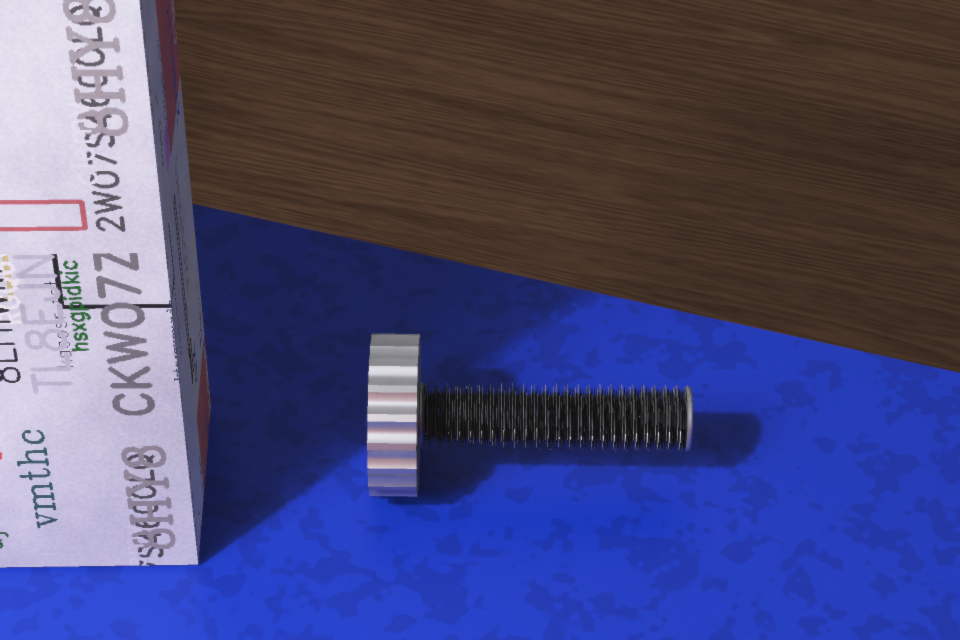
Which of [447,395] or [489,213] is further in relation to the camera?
[489,213]

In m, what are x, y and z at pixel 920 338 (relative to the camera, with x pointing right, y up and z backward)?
(0.336, -0.014, -1.836)

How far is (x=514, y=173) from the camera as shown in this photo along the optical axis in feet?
6.50

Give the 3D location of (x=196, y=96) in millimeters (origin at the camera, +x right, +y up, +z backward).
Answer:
(-242, 191, -2053)

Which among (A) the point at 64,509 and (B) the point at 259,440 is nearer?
(A) the point at 64,509

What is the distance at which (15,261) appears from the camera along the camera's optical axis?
491mm

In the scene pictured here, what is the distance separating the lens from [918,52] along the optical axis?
2109mm

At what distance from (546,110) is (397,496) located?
1500 mm

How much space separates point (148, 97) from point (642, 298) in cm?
141.6

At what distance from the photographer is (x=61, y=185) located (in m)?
0.48

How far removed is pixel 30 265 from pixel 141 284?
23 millimetres

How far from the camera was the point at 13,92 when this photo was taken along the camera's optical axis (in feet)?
1.52

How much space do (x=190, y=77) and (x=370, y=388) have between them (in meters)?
1.56

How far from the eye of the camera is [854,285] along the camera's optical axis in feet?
6.17

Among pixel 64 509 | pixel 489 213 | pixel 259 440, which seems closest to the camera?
pixel 64 509

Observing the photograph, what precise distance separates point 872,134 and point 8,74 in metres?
1.62

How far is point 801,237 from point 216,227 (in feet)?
4.33

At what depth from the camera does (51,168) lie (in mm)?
475

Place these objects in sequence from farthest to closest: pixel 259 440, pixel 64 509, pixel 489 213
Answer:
pixel 489 213 > pixel 259 440 > pixel 64 509

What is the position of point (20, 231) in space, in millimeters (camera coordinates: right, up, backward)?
(-93, 18, -485)

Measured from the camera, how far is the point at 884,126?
6.662 feet

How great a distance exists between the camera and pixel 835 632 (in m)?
0.54

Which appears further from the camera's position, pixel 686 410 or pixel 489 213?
pixel 489 213
